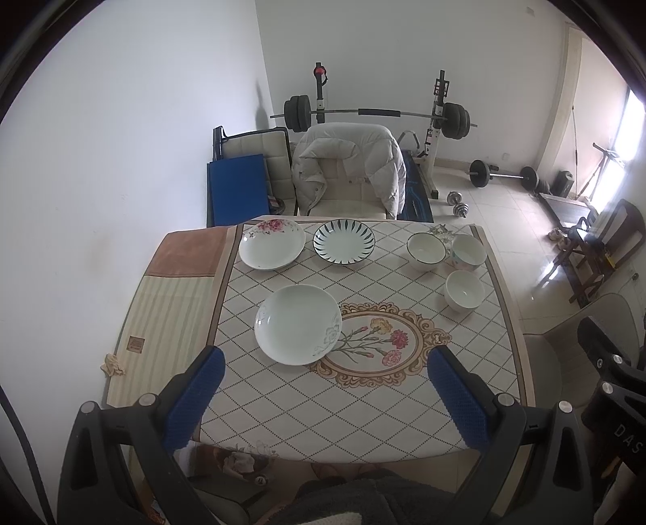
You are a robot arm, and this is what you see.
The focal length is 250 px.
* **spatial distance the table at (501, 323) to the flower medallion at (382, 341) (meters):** 0.35
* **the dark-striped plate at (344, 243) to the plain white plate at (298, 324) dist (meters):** 0.28
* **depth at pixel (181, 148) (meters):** 0.85
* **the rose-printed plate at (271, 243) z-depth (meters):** 0.76
